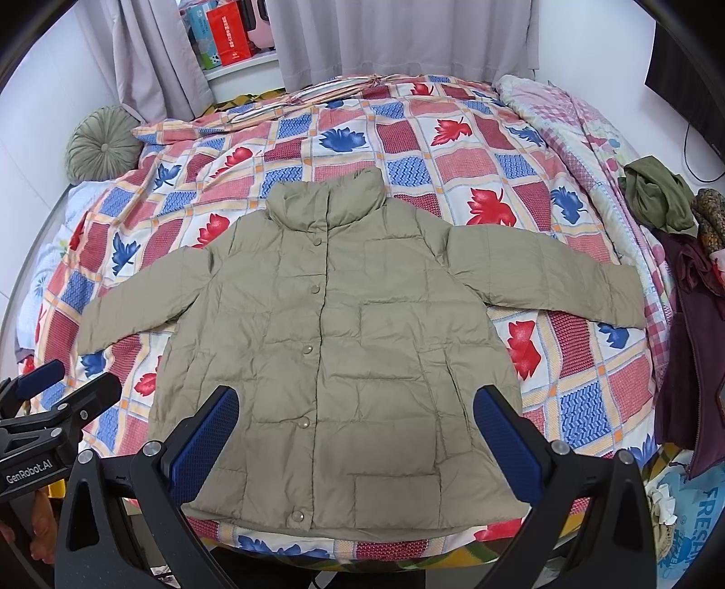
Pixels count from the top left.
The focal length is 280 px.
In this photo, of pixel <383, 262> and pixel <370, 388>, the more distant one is pixel <383, 262>.
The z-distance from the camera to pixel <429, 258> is 44 centimeters.
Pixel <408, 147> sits 60 centimeters from the camera.
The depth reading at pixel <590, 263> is 40 centimeters.
